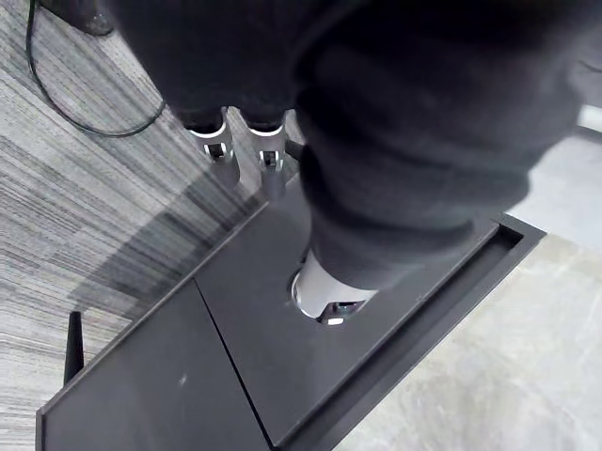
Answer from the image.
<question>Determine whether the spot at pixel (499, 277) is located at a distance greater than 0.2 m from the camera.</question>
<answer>Yep</answer>
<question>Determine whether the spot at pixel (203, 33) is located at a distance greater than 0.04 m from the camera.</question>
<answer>Yep</answer>
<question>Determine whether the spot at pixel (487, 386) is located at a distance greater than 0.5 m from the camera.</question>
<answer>Nope</answer>
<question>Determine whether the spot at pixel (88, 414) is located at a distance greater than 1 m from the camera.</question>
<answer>Nope</answer>
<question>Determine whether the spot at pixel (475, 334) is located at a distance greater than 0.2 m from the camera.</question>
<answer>Yep</answer>
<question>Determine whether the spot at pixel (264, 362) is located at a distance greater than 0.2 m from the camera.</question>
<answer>Yep</answer>
